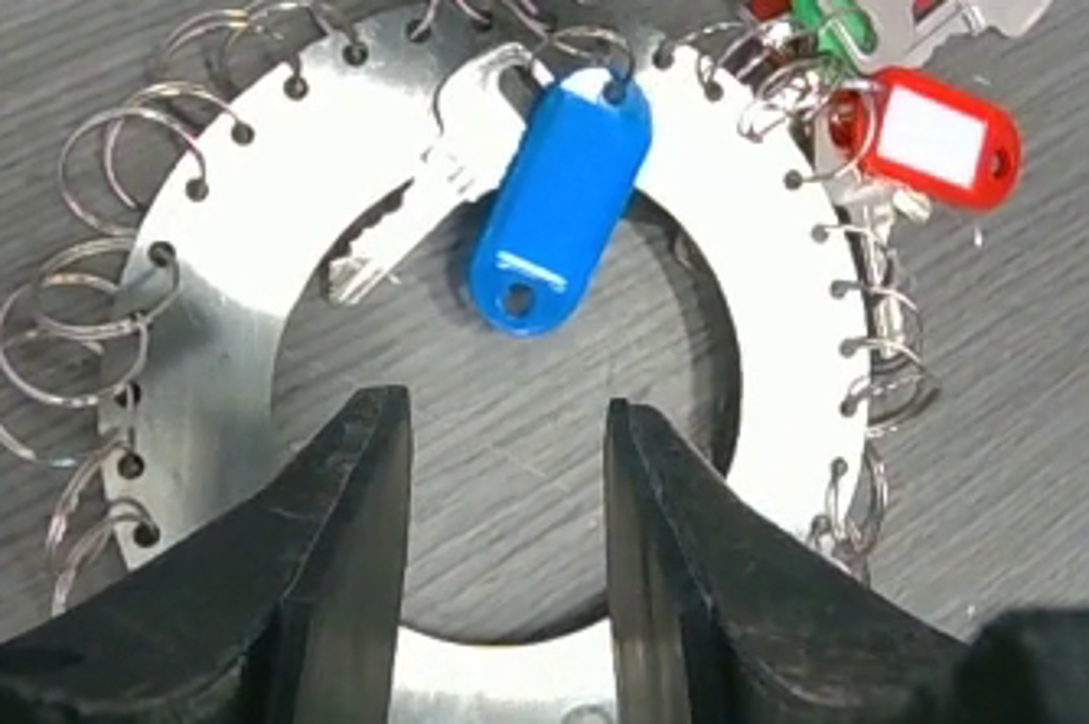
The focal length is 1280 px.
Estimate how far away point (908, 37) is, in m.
0.256
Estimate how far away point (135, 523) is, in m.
0.206
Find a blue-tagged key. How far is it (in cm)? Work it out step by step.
Position in the image: (565, 194)
Edge pixels: (505, 331), (613, 80)
Size in the image = √((613 − 505)² + (331 − 80)²) = 273 px
True size ≈ 4.7 cm
Distance from the camera = focal length × true size ÷ size in the image = 1280 × 4.7 ÷ 273 = 22.0 cm
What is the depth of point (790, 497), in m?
0.241
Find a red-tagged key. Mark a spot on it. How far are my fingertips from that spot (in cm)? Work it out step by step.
Where the fingertips would meet: pixel (500, 420), depth ≈ 14.9 cm
Red-tagged key: pixel (934, 138), depth ≈ 25.6 cm
Forward = object depth − fingertip depth = 25.6 − 14.9 = 10.7 cm
Right of the fingertips ≈ 8.5 cm
Down from the fingertips ≈ -4.4 cm
Distance = √(forward² + right² + down²) = √(10.7² + 8.5² + (-4.4)²) = 14.4 cm
